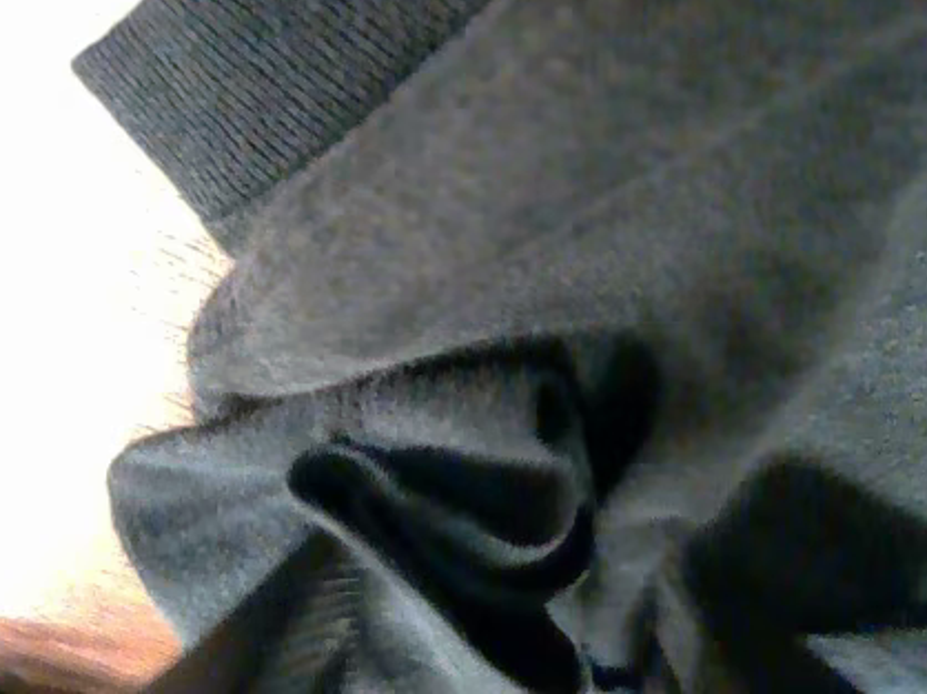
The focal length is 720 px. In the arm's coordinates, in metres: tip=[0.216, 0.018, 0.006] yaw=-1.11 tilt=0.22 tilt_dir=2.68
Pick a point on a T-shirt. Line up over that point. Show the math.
T-shirt: at (790, 162)
Going straight down, the gripper lands at: (501, 536)
Gap right in the image: about 0.028 m
Gap up in the image: about 0.051 m
Image right, in the arm's axes = (cos(yaw), sin(yaw)) = (cos(-1.11), sin(-1.11)) = (0.445, -0.896)
Image up, in the arm's axes = (-sin(yaw), cos(yaw)) = (0.896, 0.445)
Move = gap right * image right + gap up * image up = 0.028 * (0.445, -0.896) + 0.051 * (0.896, 0.445) = (0.058, -0.002) m
Goal = tip + move = (0.216, 0.018) + (0.058, -0.002) = (0.274, 0.016) m
Distance to move = sqrt(0.058^2 + (-0.002)^2) = 0.058 m
Lined up already (within 0.02 m)? 0.058 >= 0.02, so no
